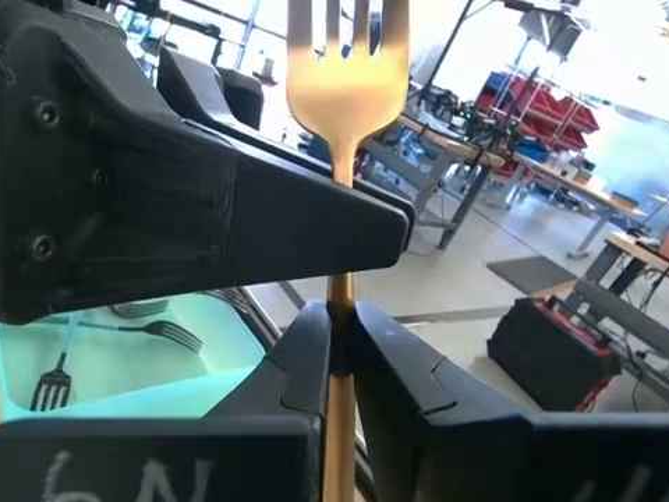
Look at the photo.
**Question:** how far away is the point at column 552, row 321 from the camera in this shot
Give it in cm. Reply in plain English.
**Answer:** The depth is 225 centimeters.

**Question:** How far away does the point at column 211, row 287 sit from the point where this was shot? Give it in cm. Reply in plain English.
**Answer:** Around 10 centimeters.

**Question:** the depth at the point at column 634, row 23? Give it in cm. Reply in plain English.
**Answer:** About 462 centimeters from the camera.

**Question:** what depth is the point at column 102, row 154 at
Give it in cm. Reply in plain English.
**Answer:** Approximately 9 centimeters.

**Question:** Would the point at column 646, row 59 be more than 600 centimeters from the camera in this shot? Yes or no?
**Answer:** no

